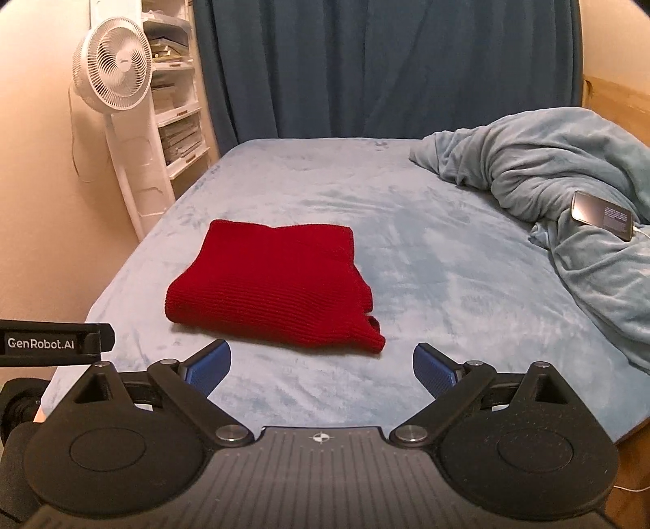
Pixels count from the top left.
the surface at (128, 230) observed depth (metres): 1.16
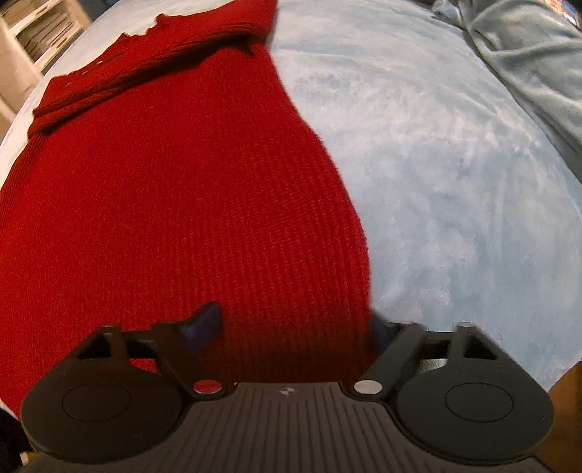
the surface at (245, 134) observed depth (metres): 0.20
